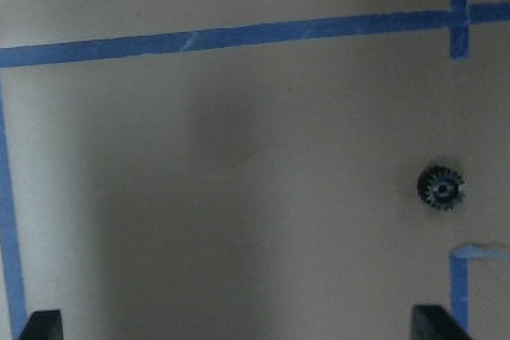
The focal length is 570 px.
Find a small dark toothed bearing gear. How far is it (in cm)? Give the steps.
Position in the image: (440, 185)
Edge pixels: (418, 188), (465, 188)
Apparent size = 465 - 418 = 47 px
Actual size ≈ 2.4 cm
Distance from the camera = focal length * actual size / apparent size = 570 * 2.4 / 47 = 29.1 cm
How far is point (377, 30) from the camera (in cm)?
28.0
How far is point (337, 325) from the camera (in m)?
0.304
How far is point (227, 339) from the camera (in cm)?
30.2
